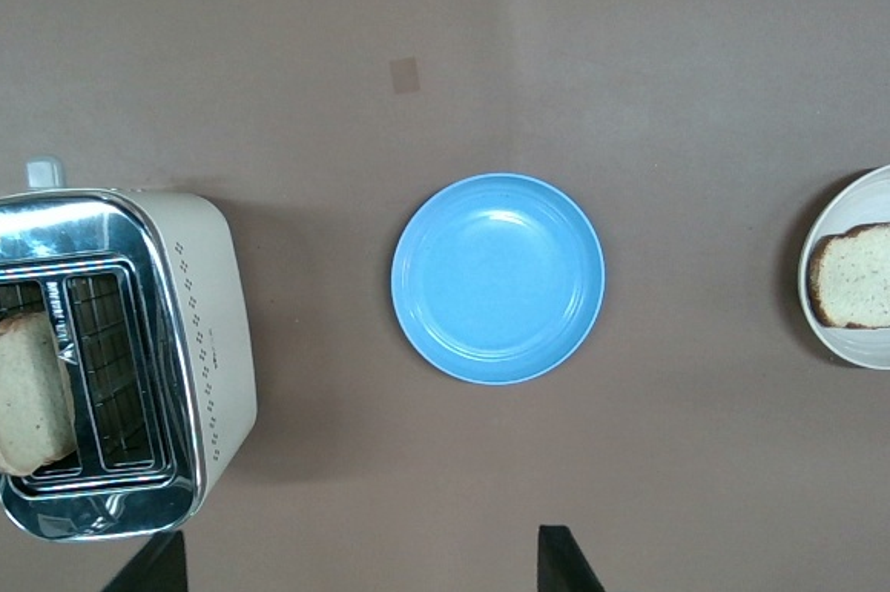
If a spotlight crossed the photo starting at the right edge, would it light the toaster after or before lighting the centre? Answer: after
Assuming x increases rightward, does the toaster have a smaller x-coordinate than the image's centre pixel? Answer: yes
